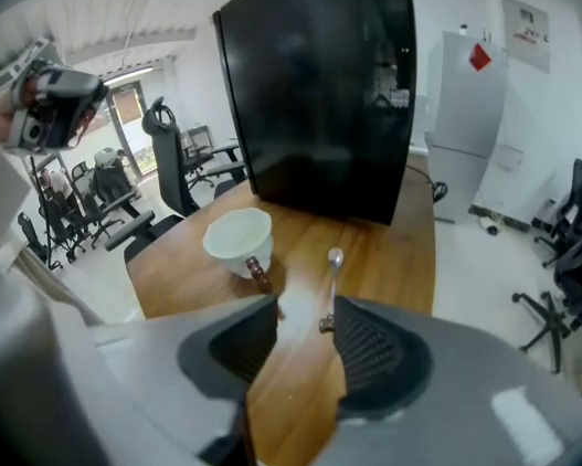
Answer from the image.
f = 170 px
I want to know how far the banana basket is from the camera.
I can't find the banana basket in this picture.
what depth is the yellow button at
I don't see the yellow button anywhere in the frame.
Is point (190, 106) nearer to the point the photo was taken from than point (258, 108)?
Nope.
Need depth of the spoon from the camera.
About 277 millimeters.
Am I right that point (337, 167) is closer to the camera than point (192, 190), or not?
Yep.
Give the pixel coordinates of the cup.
(239, 239)
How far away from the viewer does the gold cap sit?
I don't see the gold cap anywhere in the frame.
